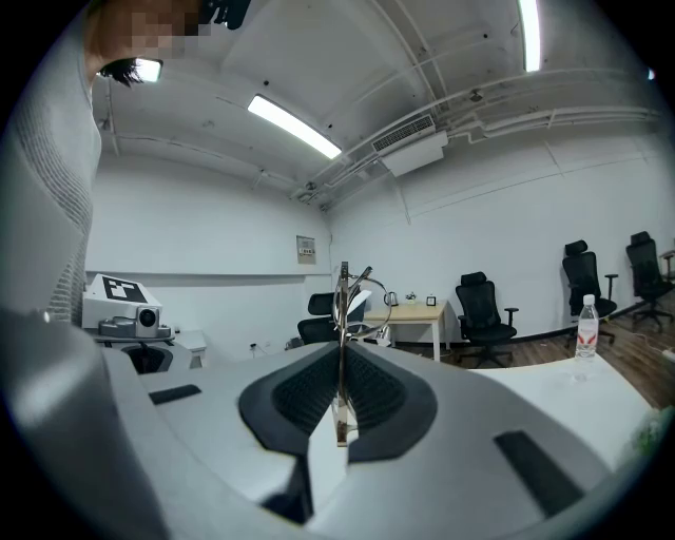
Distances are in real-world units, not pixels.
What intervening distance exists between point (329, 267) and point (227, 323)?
225.1 cm

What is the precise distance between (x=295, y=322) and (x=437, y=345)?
227.3cm

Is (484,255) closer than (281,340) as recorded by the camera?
Yes

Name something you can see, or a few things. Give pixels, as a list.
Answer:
- glasses (348,290)

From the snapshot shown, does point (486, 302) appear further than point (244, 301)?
No

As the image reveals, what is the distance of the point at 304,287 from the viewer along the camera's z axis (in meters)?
2.989

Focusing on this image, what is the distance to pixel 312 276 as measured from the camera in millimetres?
3155

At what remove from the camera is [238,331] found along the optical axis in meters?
1.997

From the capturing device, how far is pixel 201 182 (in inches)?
69.48

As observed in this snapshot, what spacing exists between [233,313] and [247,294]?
347mm

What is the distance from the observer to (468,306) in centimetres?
164.0

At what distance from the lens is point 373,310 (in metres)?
2.255

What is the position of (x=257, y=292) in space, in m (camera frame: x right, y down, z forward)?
(-1.287, 0.399, 2.328)

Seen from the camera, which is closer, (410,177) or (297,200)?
(410,177)

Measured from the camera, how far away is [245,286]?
7.206 feet

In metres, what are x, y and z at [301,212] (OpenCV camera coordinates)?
(-0.793, -1.132, 3.132)

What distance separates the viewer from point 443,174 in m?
2.061

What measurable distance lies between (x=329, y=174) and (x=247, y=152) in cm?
145.8
